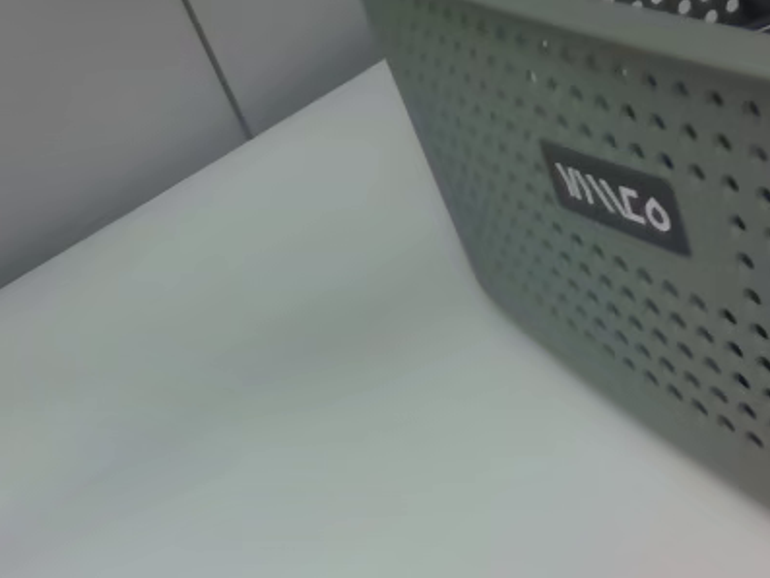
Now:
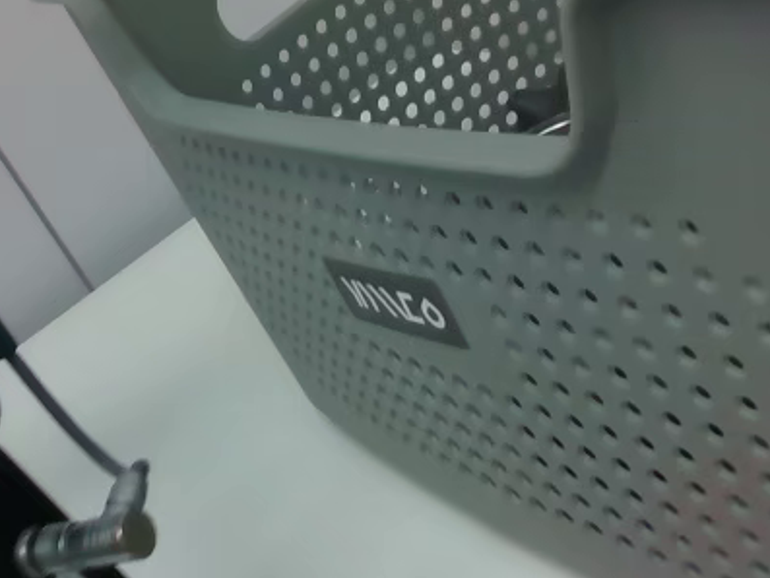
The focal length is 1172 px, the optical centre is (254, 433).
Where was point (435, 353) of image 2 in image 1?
[648, 257]
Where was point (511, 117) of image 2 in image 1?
[732, 4]
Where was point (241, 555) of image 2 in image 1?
[391, 430]
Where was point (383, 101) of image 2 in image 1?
out of view
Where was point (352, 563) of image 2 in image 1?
[506, 454]
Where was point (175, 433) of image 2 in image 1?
[331, 298]
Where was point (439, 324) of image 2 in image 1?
[662, 227]
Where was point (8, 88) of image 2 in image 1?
out of view
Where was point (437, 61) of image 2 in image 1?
out of view
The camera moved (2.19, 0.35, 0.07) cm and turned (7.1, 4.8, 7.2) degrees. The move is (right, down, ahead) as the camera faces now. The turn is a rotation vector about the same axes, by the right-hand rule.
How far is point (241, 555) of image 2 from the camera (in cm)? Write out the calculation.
In image 1: (391, 430)
Lens distortion: small
Corrected for the turn = (391, 430) rotated by (-7.1, -4.8, -7.2) degrees = (301, 564)
Parallax in x = 301 - 241 = 60 px
Pixels from centre = 301 - 254 = 47 px
Depth = (focal length * move right - pixels from centre * move ahead) / parallax = (1172 * 2.19 - 47 * 0.07) / 60 = (2566.68 - 3.29) / 60 = 2563.39 / 60 = 42.7 cm
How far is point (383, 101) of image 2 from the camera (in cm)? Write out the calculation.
In image 1: out of view, so can't triangulate
Depth ~ 47.3 cm
